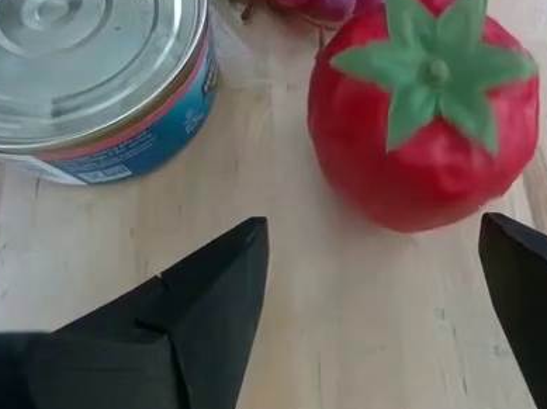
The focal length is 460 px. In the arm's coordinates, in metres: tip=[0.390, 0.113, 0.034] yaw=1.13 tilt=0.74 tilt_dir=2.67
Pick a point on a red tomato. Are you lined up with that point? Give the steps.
Red tomato: at (425, 110)
Where the gripper would land, going straight down: (369, 268)
Offset right in the image ≈ 0.009 m
Offset up in the image ≈ 0.026 m
Image right, in the arm's axes = (cos(yaw), sin(yaw)) = (cos(1.13), sin(1.13)) = (0.427, 0.904)
Image up, in the arm's axes = (-sin(yaw), cos(yaw)) = (-0.904, 0.427)
Move = offset right × image right + offset up × image up = 0.009 × (0.427, 0.904) + 0.026 × (-0.904, 0.427) = (-0.020, 0.019) m
Goal = tip + move = (0.390, 0.113) + (-0.020, 0.019) = (0.370, 0.132) m
Length of the move = √((-0.020)² + 0.019²) = 0.028 m
Lined up (within 0.02 m)? 0.028 ≥ 0.02, so no
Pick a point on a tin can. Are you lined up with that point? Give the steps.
Tin can: at (48, 33)
Where the gripper would land, going straight down: (369, 268)
Offset right in the image ≈ -0.092 m
Offset up in the image ≈ 0.056 m
Image right, in the arm's axes = (cos(yaw), sin(yaw)) = (cos(1.13), sin(1.13)) = (0.427, 0.904)
Image up, in the arm's axes = (-sin(yaw), cos(yaw)) = (-0.904, 0.427)
Move = offset right × image right + offset up × image up = -0.092 × (0.427, 0.904) + 0.056 × (-0.904, 0.427) = (-0.090, -0.059) m
Goal = tip + move = (0.390, 0.113) + (-0.090, -0.059) = (0.300, 0.054) m
Length of the move = √((-0.090)² + (-0.059)²) = 0.108 m
Lined up (within 0.02 m)? 0.108 ≥ 0.02, so no
